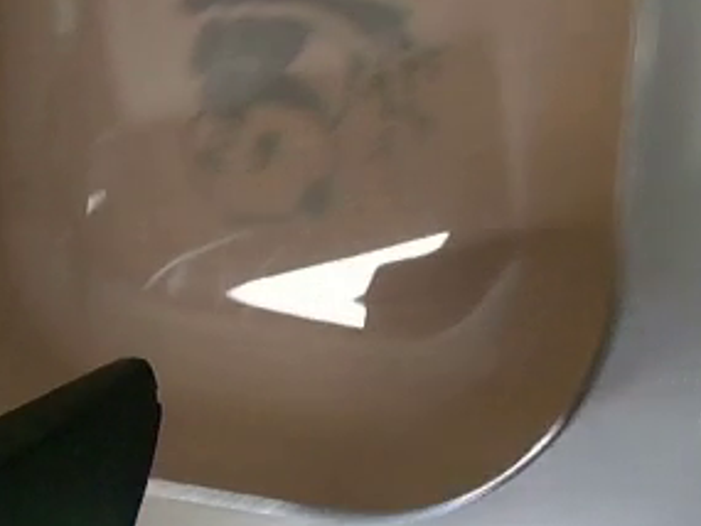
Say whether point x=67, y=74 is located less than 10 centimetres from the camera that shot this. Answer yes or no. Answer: no
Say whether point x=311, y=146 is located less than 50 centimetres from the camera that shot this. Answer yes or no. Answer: yes
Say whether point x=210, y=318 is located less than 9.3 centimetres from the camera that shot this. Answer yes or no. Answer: no
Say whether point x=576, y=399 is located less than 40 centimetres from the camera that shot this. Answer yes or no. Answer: yes
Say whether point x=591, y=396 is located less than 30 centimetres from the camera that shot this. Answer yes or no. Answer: yes
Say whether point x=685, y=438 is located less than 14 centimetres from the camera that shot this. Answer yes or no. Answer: no
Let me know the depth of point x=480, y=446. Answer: 19.1 centimetres
